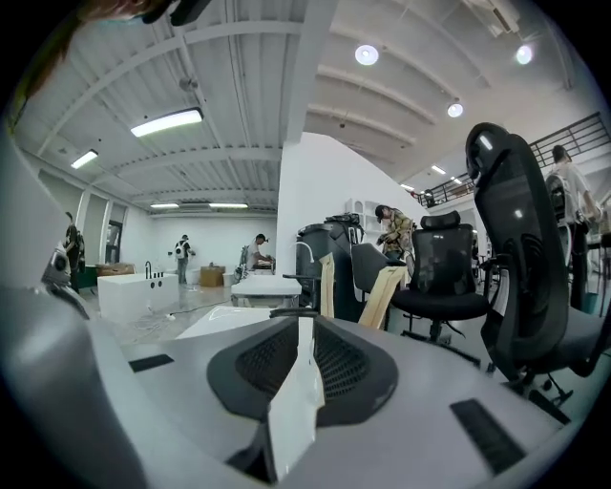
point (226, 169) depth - 2.74 meters
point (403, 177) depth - 5.60 meters
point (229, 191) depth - 3.73 meters
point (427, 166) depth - 4.47 meters
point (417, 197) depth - 5.32 meters
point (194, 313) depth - 2.03 meters
